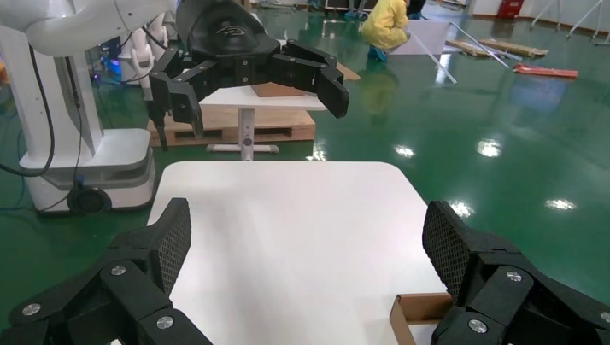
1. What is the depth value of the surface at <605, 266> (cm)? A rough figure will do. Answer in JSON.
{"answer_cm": 165}
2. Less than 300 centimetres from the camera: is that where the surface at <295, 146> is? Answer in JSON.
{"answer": true}
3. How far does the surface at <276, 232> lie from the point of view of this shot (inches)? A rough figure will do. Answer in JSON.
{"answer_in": 28}
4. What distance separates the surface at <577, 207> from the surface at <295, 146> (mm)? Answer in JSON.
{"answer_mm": 1630}
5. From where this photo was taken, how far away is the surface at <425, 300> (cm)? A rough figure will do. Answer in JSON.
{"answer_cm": 51}
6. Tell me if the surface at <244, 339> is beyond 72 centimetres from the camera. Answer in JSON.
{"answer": false}
